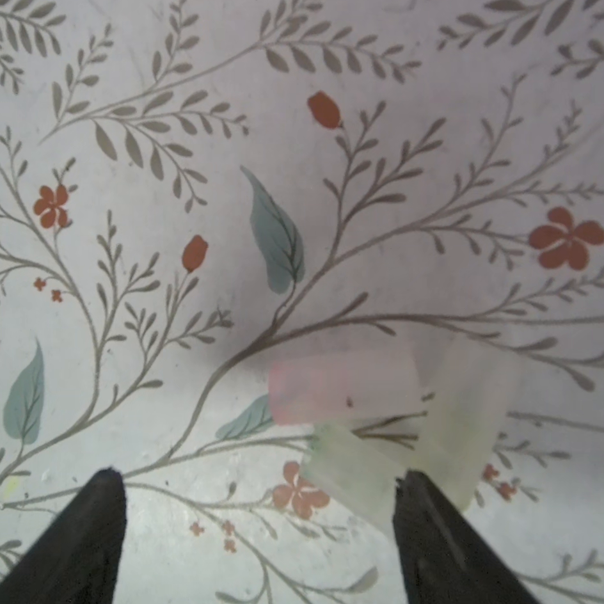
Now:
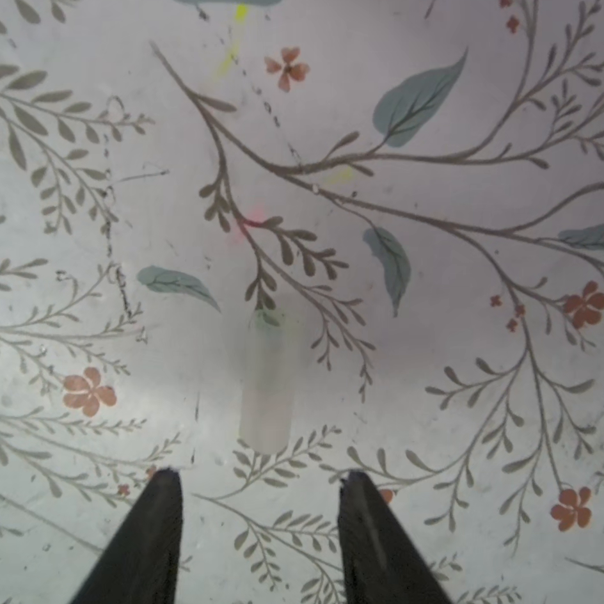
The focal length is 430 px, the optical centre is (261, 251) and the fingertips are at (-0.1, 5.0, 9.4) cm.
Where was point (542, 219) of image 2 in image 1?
[189, 430]
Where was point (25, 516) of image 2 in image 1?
out of view
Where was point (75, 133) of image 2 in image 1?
out of view
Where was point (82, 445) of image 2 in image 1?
out of view
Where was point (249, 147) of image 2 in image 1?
out of view
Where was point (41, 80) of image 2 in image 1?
out of view
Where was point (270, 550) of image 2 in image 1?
out of view
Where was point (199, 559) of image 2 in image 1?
out of view
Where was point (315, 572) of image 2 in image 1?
out of view
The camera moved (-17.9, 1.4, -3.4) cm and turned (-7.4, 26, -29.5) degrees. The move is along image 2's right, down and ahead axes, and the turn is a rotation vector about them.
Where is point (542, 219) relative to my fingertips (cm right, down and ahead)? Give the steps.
Match in image 1: (189, 430)
Lens distortion: small
Corrected for the turn = (189, 430) rotated by (7.4, -26, 29.5) degrees = (-119, 279)
Parallax in x = -119 - 542 = -661 px
Pixels from centre = -119 - 261 = -380 px
Depth = (focal length * move right - pixels from centre * move ahead) / parallax = (430 * (-17.9) - (-380) * (-3.4)) / (-661) = (-7697 - 1292) / (-661) = -8989 / (-661) = 13.6 cm
Right of the camera = (x - centre x) * depth / focal length = (542 - 261) * 13.6 / 430 = 8.9 cm
Down from the camera = (y - centre y) * depth / focal length = (219 - 251) * 13.6 / 430 = -1.0 cm
From the fingertips = (right, down, depth) - fingertips = (8.9, -1.0, 13.6) - (-0.1, 5.0, 9.4) = (9.0, -6.0, 4.2) cm
Is that point where the fingertips would close? no
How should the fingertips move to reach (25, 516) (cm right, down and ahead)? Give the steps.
Match in image 1: out of view, so can't triangulate
Depth: about 12.8 cm
Right of the camera: about -7.0 cm
Down from the camera: about 7.4 cm
From the fingertips = (right, down, depth) - fingertips = (-7.0, 7.4, 12.8) - (-0.1, 5.0, 9.4) = (-6.9, 2.4, 3.4) cm
Is that point where the fingertips would close? no
